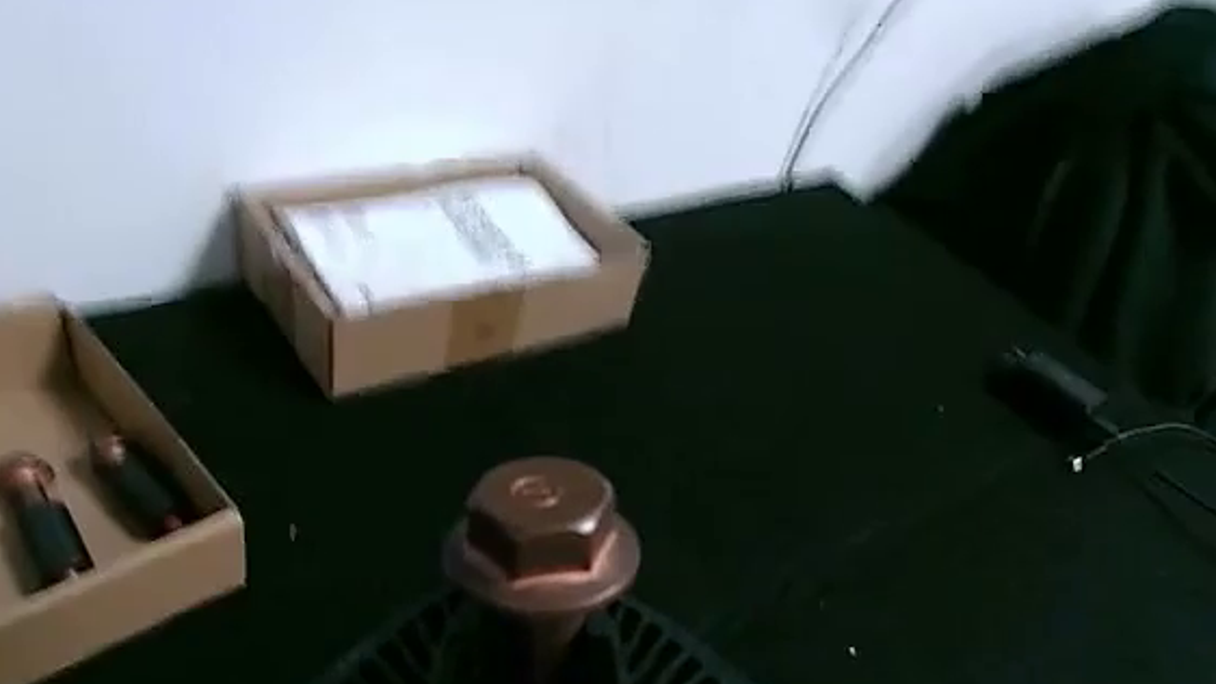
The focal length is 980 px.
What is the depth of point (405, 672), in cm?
10.6
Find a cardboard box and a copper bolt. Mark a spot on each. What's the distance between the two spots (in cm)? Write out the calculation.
Cardboard box: at (392, 345), depth ≈ 43.6 cm
Copper bolt: at (542, 548), depth ≈ 11.3 cm
Offset across the image ≈ 10.9 cm
Depth offset = 43.6 − 11.3 = 32.3 cm
Total distance = √(offset across the image² + depth offset²) = √(10.9² + 32.3²) = 34.1 cm
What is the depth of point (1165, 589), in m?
0.479
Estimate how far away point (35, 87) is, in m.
0.378
